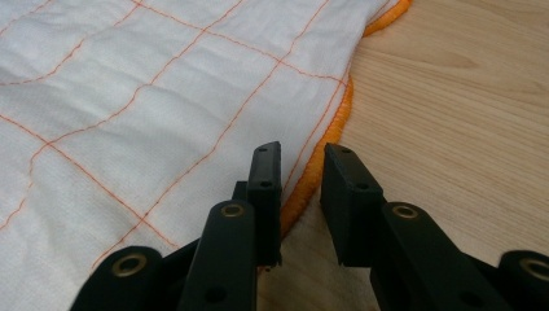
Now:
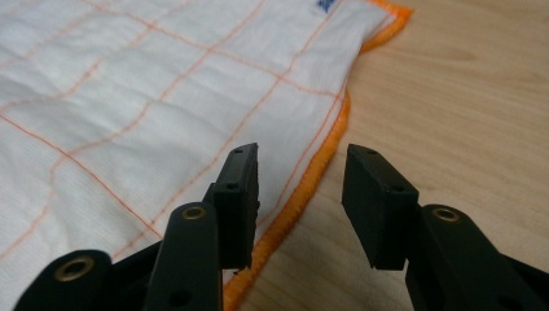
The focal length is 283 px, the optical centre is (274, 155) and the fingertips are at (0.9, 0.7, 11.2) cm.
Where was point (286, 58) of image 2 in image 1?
[286, 41]
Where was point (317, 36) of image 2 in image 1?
[318, 18]
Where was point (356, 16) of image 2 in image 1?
out of view
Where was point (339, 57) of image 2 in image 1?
[342, 40]
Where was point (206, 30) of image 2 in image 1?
[200, 9]
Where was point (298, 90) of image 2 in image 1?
[299, 74]
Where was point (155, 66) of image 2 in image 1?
[144, 47]
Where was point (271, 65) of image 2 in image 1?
[270, 48]
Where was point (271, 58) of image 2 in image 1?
[270, 41]
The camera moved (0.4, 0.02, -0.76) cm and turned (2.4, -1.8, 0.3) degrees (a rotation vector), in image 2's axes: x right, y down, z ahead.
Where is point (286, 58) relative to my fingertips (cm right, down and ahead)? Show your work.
Match in image 1: (286, 41)
Lens distortion: small
Without the rotation = (286, 41) rotated by (-2.4, 1.8, -0.3) degrees = (294, 54)
Disparity in x = 294 - 286 = 8 px, too small to triangulate
Depth ≈ 15.0 cm
Right of the camera = (x - centre x) * depth / focal length = (286 - 274) * 15.0 / 283 = 0.6 cm
Down from the camera = (y - centre y) * depth / focal length = (58 - 155) * 15.0 / 283 = -5.1 cm
From the fingertips = (right, down, depth) - fingertips = (0.6, -5.1, 15.0) - (0.9, 0.7, 11.2) = (-0.3, -5.8, 3.8) cm
Is that point where the fingertips would close? no
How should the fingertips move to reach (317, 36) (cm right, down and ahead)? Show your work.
Match in image 1: (318, 18)
Lens distortion: small
Without the rotation = (318, 18) rotated by (-2.4, 1.8, -0.3) degrees = (326, 31)
Disparity in x = 326 - 317 = 9 px, too small to triangulate
Depth ≈ 15.7 cm
Right of the camera = (x - centre x) * depth / focal length = (317 - 274) * 15.7 / 283 = 2.4 cm
Down from the camera = (y - centre y) * depth / focal length = (36 - 155) * 15.7 / 283 = -6.6 cm
From the fingertips = (right, down, depth) - fingertips = (2.4, -6.6, 15.7) - (0.9, 0.7, 11.2) = (1.5, -7.3, 4.5) cm
Is that point where the fingertips would close? no
